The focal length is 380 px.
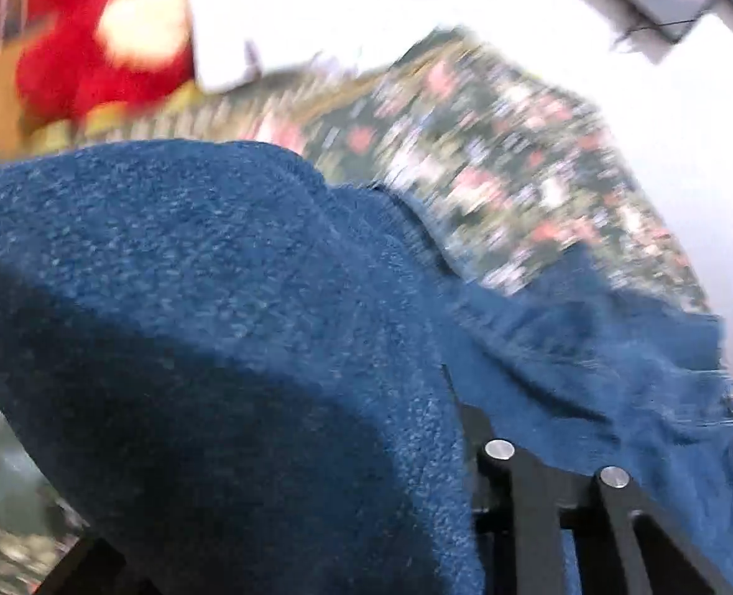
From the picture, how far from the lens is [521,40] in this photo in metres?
0.99

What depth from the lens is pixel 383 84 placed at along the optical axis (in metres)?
0.37

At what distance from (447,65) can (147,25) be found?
0.38 metres

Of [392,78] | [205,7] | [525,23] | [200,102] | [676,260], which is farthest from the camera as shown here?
[525,23]

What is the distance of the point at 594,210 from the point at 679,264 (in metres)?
0.23

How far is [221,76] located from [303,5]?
0.20 m

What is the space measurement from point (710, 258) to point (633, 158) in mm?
544

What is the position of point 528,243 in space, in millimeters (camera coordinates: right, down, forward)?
(141, -46, 309)

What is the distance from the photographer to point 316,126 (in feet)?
0.95

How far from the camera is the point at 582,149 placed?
0.47 metres

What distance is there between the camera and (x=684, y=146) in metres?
0.90

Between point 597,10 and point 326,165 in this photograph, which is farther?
point 597,10

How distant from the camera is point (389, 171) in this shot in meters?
0.29

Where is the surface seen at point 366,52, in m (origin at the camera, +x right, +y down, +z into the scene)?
(-0.003, -0.318, 0.424)

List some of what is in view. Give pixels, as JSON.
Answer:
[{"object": "red plush toy", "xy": [91, 49]}, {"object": "lifted denim", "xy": [196, 315]}]

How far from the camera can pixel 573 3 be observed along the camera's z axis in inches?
32.21

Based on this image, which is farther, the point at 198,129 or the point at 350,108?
the point at 350,108

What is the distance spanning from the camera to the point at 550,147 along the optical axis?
444 millimetres
